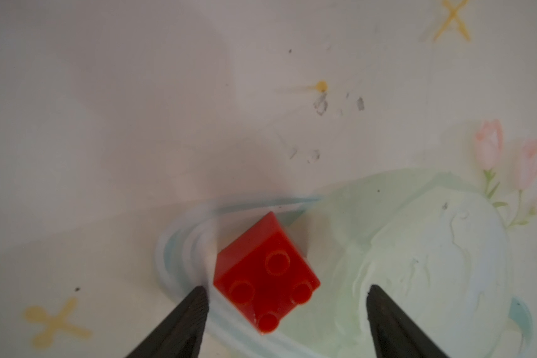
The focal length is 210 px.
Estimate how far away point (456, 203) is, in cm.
13.0
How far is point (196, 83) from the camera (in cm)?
8.4
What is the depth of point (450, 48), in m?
0.110
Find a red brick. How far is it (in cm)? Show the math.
Position in the image: (265, 274)
Opposite edges: (235, 239), (292, 309)
Size in pixels = √((292 - 235)² + (309 - 239)²) = 90 px
True size ≈ 3.8 cm
Depth = focal length × true size / size in pixels = 210 × 3.8 / 90 = 8.9 cm
